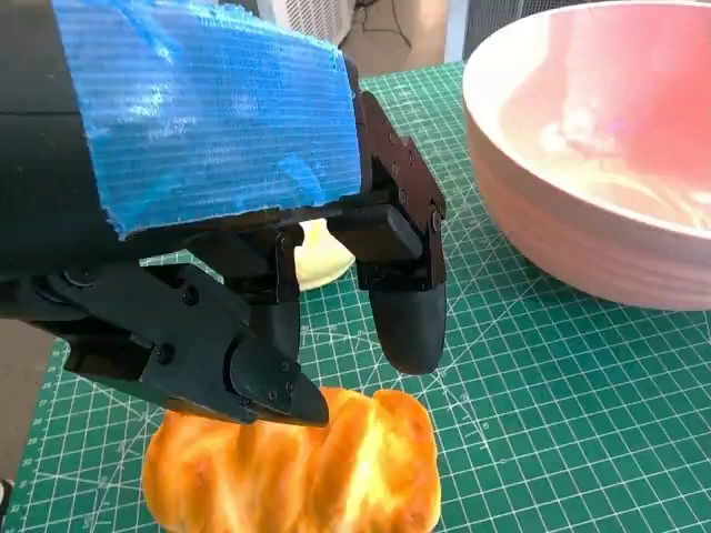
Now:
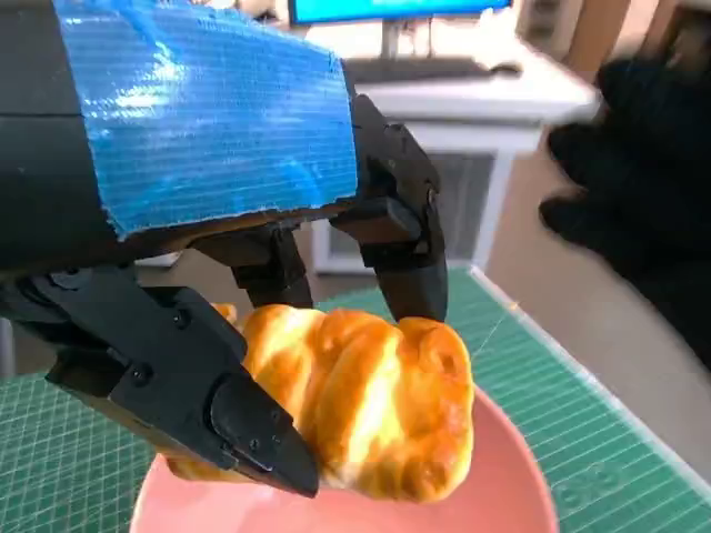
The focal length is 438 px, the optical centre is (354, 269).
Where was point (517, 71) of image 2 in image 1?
out of view
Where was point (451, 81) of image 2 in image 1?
out of view
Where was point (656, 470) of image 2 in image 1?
out of view
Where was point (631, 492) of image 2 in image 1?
out of view
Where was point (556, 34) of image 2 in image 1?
out of view
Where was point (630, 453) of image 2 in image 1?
out of view
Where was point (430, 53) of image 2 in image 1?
out of view
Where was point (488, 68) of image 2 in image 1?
out of view
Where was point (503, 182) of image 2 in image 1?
out of view
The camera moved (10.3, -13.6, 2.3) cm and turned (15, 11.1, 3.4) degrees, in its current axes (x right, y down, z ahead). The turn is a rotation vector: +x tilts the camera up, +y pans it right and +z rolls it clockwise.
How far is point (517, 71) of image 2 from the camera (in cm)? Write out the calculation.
Same point in image 1: out of view, so can't triangulate
Depth ~ 101.1 cm
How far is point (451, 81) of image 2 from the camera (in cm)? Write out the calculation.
Same point in image 1: out of view, so can't triangulate
Depth ~ 95.9 cm
